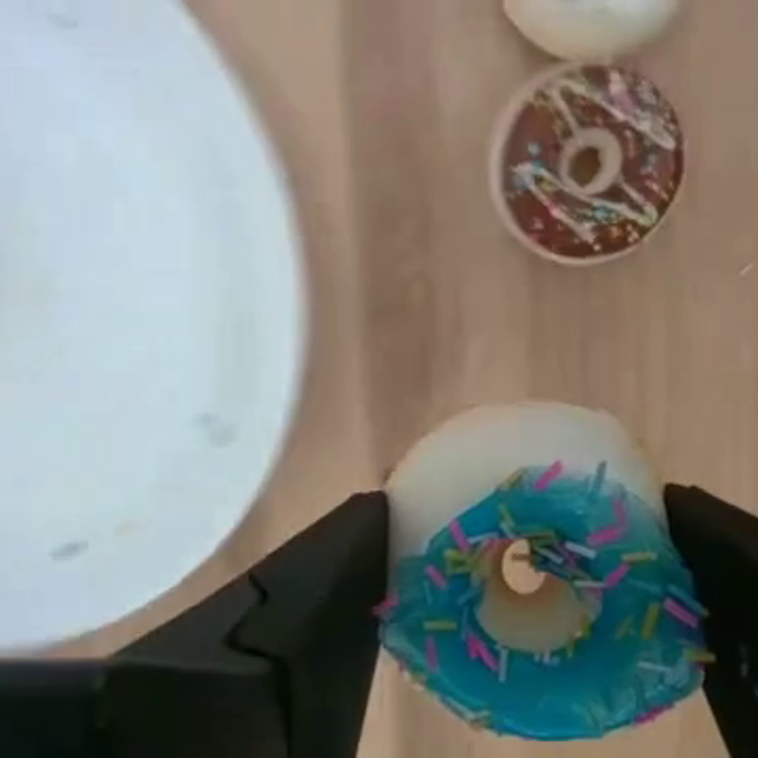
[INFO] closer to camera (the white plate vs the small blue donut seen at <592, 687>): The small blue donut
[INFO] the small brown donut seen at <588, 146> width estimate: 47 mm
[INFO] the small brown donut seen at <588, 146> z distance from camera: 169 mm
